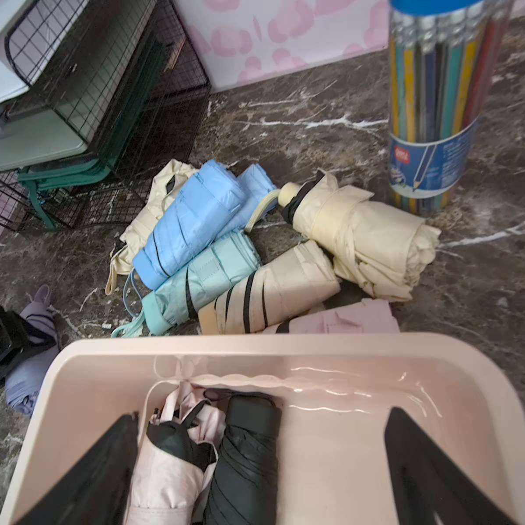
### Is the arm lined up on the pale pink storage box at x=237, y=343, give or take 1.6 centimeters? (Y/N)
N

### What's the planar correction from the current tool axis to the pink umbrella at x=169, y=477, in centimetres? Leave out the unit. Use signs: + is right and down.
(-6.7, 16.1)

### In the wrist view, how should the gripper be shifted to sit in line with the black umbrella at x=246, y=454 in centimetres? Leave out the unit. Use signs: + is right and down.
(-0.5, 16.0)

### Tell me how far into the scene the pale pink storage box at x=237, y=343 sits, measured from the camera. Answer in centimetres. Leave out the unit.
18.2

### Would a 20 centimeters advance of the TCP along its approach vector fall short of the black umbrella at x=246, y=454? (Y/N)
N

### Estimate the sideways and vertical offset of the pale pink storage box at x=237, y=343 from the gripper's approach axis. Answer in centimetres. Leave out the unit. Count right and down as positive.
(-1.1, 3.5)

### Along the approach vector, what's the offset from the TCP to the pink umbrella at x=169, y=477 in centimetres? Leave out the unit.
7.8

